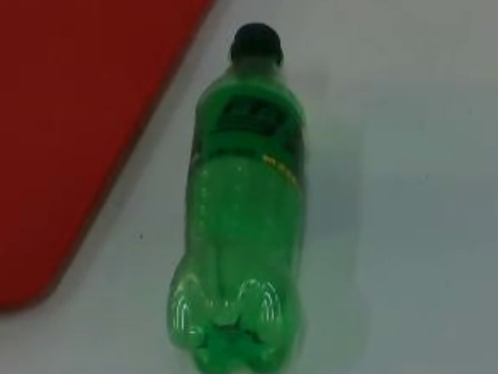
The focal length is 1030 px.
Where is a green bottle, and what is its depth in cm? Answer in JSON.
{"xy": [235, 310], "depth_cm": 45.9}
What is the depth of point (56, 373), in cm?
50.6
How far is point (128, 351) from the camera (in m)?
0.511
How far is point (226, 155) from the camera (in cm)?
51.2
